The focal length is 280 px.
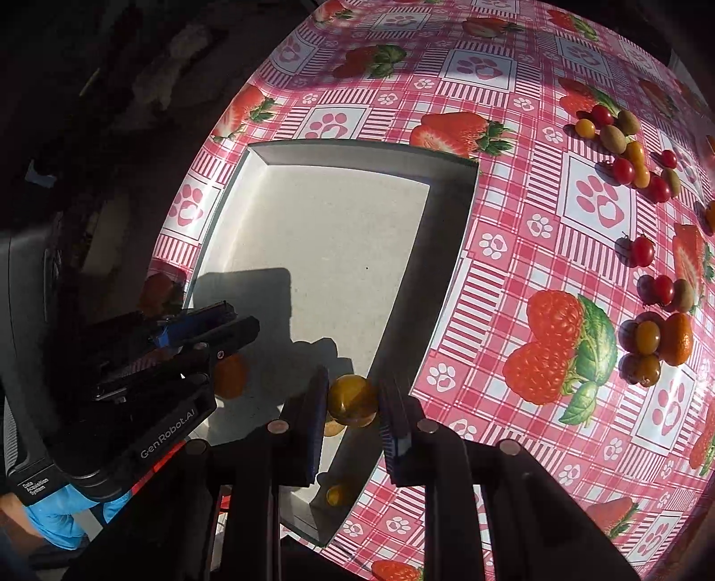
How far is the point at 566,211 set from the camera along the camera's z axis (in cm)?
14.8

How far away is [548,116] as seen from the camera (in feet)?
0.501

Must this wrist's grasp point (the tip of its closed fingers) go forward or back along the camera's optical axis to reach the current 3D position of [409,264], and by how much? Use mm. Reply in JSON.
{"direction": "forward", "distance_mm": 59}

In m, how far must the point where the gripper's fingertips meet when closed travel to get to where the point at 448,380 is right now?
0.077

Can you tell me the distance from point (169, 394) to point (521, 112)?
0.317 metres

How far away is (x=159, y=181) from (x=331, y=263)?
5.033ft

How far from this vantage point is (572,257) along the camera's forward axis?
0.145 m

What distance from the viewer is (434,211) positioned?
18.6 centimetres

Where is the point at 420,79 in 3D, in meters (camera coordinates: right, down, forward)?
(0.071, -0.230, 0.204)

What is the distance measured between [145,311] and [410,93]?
365 mm

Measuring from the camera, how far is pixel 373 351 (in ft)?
0.621

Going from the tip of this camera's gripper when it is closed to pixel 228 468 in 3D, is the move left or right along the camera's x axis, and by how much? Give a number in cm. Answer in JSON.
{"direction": "left", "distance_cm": 3.6}

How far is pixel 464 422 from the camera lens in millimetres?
162

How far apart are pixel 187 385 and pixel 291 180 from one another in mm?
208

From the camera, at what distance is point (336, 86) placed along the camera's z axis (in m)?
0.243

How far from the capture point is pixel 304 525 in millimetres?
166

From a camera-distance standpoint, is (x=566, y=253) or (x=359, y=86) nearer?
(x=566, y=253)

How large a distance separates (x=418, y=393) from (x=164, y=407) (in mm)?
152

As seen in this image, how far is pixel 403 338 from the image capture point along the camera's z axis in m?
0.183

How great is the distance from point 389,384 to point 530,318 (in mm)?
116

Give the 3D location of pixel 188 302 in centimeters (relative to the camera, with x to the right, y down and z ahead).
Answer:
(-15.6, -0.2, 23.1)

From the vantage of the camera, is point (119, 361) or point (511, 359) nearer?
point (119, 361)

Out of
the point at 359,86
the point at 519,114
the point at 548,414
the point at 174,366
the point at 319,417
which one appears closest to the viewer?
the point at 319,417

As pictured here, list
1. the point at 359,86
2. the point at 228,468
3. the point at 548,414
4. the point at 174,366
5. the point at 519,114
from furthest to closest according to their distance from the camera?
1. the point at 359,86
2. the point at 519,114
3. the point at 548,414
4. the point at 174,366
5. the point at 228,468

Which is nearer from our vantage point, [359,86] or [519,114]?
[519,114]

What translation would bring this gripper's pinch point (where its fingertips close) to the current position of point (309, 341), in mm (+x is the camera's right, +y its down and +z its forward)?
(-33, -8, 80)

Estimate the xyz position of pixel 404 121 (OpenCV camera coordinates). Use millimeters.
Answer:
(49, -166, 205)
